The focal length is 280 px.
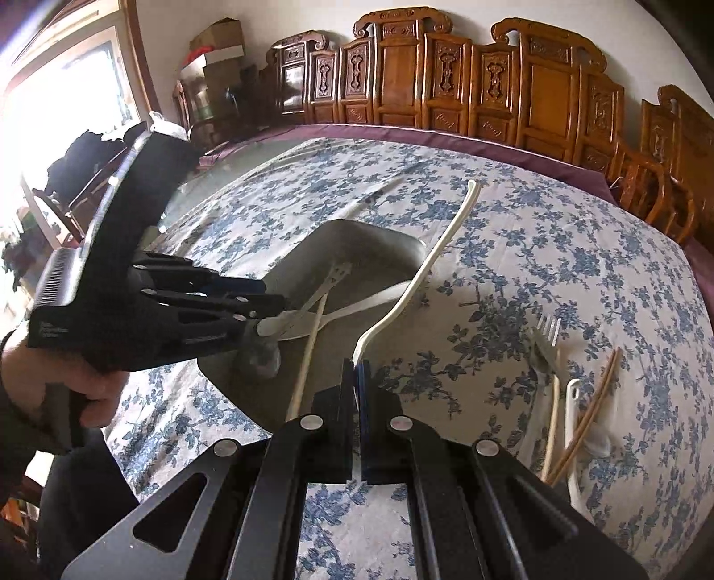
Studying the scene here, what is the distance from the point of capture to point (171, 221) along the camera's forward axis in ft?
1.66

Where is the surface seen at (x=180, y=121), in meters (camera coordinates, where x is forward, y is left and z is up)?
(1.353, 1.258, 1.290)

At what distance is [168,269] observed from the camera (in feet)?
0.52

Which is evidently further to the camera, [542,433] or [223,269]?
[223,269]

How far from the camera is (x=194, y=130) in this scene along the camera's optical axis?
1223 millimetres

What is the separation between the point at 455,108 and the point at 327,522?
1.37 metres

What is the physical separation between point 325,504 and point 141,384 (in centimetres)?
24.7

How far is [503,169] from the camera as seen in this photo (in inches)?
18.53

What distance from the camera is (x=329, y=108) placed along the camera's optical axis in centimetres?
127.6

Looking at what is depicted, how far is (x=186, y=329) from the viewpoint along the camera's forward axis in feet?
0.35

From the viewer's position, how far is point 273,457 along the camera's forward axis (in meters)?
0.06

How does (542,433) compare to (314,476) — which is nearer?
(314,476)

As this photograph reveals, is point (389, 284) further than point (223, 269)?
No

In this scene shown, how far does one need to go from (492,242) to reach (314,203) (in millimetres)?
282

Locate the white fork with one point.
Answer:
(428, 263)

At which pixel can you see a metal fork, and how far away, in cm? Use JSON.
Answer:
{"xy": [546, 343], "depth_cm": 21.8}

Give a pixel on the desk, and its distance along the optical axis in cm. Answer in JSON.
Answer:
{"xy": [580, 267], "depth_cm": 27.3}

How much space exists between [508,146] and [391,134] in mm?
503

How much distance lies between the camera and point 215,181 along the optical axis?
0.62 m

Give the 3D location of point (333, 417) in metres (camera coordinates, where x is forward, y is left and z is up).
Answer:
(0.086, 0.007, -0.039)
